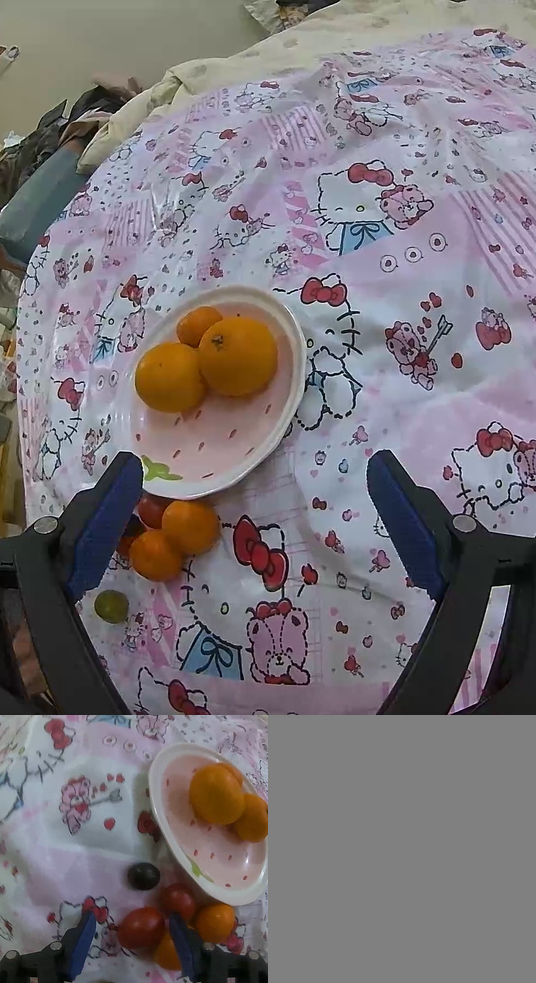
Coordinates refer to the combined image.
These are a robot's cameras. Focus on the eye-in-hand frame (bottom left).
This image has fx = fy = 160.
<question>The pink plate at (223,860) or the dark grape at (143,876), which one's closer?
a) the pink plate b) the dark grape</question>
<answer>b) the dark grape</answer>
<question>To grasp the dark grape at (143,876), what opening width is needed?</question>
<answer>2.7cm.</answer>
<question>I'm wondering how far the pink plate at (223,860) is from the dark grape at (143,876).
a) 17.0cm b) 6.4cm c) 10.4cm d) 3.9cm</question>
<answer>c) 10.4cm</answer>
